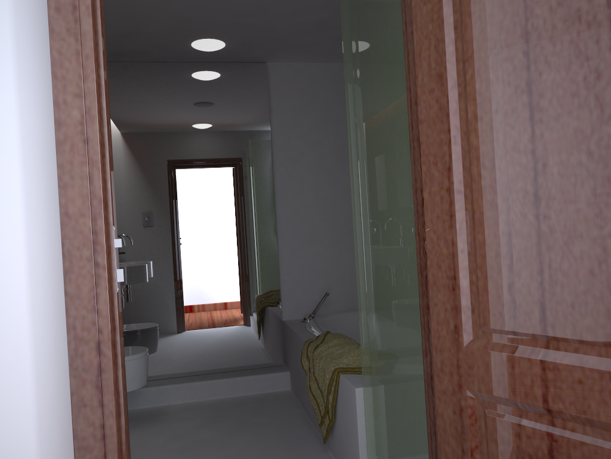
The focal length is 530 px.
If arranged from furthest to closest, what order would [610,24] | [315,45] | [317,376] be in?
1. [315,45]
2. [317,376]
3. [610,24]

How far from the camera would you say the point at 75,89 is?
3.40ft

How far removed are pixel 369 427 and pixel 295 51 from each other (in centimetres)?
254

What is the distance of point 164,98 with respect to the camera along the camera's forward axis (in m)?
3.67

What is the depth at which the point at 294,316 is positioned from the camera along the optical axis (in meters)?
3.86

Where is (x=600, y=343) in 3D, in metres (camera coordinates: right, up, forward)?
(0.50, -0.19, 0.90)

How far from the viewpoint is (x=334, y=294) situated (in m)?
3.92

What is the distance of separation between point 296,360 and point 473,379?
7.83 ft

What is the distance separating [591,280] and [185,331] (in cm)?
314

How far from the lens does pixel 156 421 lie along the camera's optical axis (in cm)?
318

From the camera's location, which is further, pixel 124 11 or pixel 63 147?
pixel 124 11

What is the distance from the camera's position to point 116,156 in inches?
142

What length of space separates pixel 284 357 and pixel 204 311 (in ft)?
2.21

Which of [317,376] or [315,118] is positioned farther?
[315,118]

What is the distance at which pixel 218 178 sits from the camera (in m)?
3.74

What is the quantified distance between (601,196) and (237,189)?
10.0 ft

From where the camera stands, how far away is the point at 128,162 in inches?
142

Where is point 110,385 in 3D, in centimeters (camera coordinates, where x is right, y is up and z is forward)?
(-39, -31, 104)

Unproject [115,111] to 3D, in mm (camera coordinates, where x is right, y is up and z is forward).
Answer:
(-1294, 803, 3603)

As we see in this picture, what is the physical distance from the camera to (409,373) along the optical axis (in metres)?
1.71

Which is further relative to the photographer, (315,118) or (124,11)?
(315,118)

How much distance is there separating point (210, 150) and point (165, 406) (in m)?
1.75

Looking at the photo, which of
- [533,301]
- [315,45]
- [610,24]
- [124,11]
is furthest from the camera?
[315,45]
